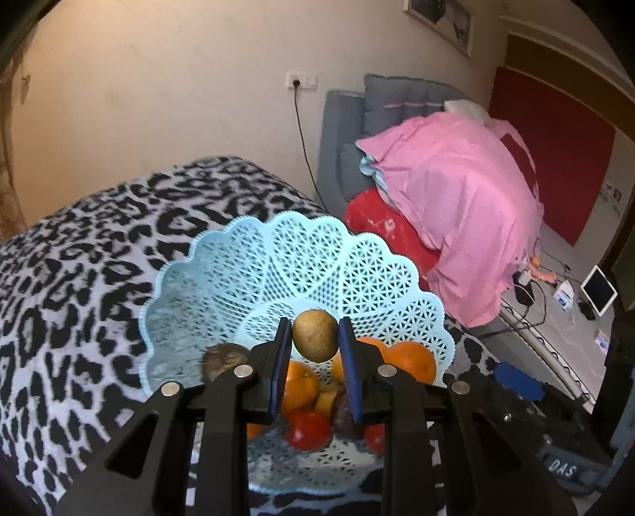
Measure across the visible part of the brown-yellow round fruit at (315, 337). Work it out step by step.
Physical size ≈ 2.7 cm
Edge pixels: (314, 309), (316, 362)
Apparent size = √((316 − 314)² + (362 − 309)²) = 53 px
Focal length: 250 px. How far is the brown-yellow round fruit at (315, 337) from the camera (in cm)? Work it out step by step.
Distance = focal length × physical size / apparent size = 250 × 2.7 / 53 = 12.7 cm
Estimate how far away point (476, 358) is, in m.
0.195
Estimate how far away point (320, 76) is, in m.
1.031
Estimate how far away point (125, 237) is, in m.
0.248
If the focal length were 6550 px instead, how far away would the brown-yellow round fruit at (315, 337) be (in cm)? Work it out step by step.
Distance = focal length × physical size / apparent size = 6550 × 2.7 / 53 = 333.7 cm
